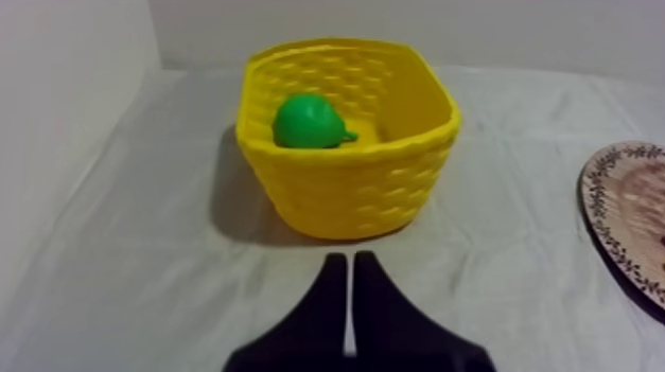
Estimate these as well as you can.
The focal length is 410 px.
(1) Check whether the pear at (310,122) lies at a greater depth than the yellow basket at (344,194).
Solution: Yes
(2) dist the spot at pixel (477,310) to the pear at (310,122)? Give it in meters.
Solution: I get 0.241 meters.
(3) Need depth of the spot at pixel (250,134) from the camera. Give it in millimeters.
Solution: About 364 millimeters.
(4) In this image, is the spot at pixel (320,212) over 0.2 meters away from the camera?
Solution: Yes
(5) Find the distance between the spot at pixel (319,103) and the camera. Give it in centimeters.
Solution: The camera is 42.6 centimeters from the spot at pixel (319,103).
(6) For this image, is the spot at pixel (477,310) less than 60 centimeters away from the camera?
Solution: Yes
